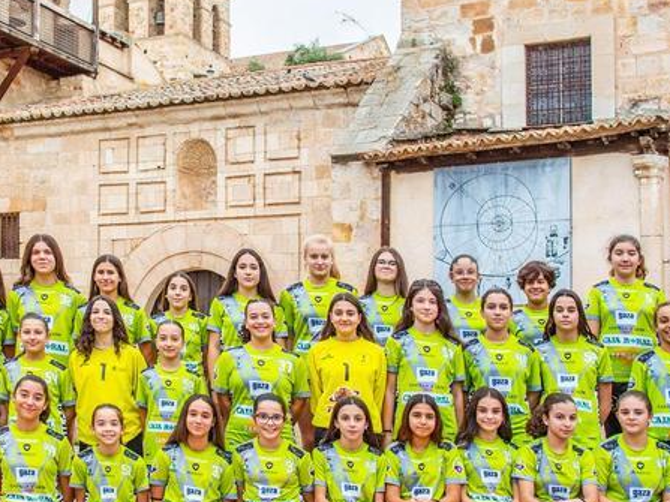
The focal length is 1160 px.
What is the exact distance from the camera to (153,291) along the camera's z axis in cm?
1621

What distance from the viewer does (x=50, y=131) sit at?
16.8m

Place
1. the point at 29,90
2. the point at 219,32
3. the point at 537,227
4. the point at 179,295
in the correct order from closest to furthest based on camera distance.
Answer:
the point at 179,295, the point at 537,227, the point at 29,90, the point at 219,32

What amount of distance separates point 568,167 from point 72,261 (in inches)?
292

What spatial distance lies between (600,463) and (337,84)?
31.7ft

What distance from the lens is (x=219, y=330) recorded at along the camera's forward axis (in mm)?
7526

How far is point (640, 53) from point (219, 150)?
5.60m

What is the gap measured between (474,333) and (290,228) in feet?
26.9

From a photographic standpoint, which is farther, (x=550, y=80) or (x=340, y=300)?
(x=550, y=80)

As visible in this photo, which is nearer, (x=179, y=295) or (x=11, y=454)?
(x=11, y=454)

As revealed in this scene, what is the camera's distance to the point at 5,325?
7402mm

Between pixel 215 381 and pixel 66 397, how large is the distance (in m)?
0.90

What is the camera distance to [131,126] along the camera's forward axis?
1641cm

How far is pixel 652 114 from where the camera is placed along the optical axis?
13.0m

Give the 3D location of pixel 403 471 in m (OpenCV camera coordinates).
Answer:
(0.37, 1.20, 6.34)

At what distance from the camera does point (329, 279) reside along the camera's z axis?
7.63m

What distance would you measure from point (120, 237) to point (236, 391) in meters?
9.92

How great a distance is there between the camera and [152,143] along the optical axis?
16323 mm

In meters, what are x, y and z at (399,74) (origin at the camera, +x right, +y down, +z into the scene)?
(0.82, -2.28, 15.10)

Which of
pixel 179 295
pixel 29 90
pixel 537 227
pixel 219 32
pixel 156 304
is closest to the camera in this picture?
pixel 179 295

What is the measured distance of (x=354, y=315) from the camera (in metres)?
6.83

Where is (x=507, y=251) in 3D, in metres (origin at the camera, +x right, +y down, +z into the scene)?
(1.97, 0.00, 13.46)

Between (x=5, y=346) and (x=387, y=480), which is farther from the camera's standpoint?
(x=5, y=346)
